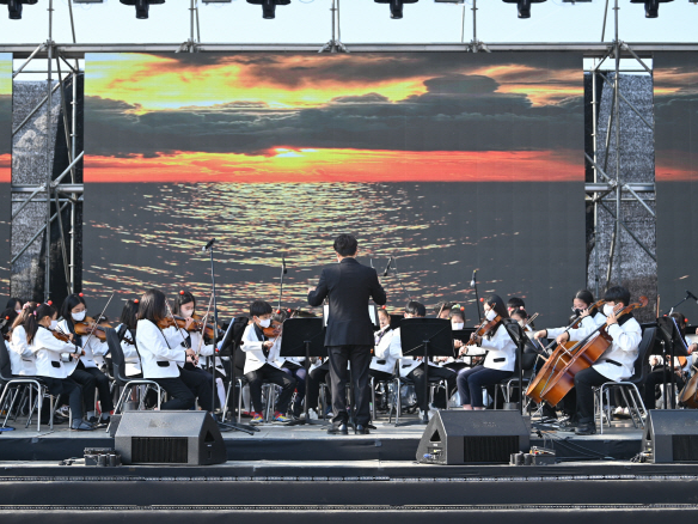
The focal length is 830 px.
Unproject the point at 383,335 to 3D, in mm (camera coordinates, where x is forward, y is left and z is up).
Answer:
(8355, -341, -736)

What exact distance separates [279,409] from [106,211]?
492 cm

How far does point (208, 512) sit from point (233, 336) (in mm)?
3359

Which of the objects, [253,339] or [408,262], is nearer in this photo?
[253,339]

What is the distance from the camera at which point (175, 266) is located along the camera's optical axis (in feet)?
38.5

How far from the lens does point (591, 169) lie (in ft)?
41.9

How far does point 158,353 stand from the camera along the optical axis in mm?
6715

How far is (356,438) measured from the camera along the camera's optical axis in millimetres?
6145

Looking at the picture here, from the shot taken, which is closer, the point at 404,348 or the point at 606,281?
the point at 404,348

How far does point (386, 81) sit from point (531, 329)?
507 centimetres

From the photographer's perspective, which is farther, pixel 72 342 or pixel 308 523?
pixel 72 342

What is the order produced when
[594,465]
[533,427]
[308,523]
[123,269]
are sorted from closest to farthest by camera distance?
[308,523], [594,465], [533,427], [123,269]

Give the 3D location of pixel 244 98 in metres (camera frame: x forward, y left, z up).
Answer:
(11.97, 1.50, 2.34)

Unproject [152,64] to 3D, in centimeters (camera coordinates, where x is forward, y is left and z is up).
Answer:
(1193, 282, 284)

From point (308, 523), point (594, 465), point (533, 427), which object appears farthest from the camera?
point (533, 427)

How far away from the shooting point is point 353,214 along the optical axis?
1192 centimetres

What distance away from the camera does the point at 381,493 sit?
4.21m

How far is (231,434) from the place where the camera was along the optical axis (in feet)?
21.6

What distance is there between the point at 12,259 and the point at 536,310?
764cm

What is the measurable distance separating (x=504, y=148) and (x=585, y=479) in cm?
818

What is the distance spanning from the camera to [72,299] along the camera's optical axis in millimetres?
8402

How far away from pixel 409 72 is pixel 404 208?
6.45 ft

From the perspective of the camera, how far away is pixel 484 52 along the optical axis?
39.5 ft
